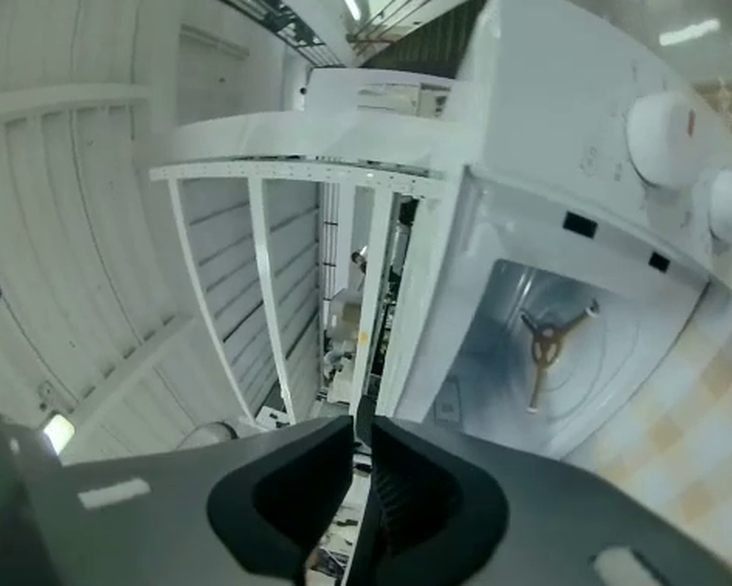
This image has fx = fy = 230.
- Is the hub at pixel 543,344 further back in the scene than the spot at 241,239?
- No.
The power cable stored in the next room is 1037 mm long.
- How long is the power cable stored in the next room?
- 1037 mm
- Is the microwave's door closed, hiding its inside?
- No, the inside is visible.
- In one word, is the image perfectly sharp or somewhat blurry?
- Blurry
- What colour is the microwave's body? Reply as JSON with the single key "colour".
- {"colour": "white"}
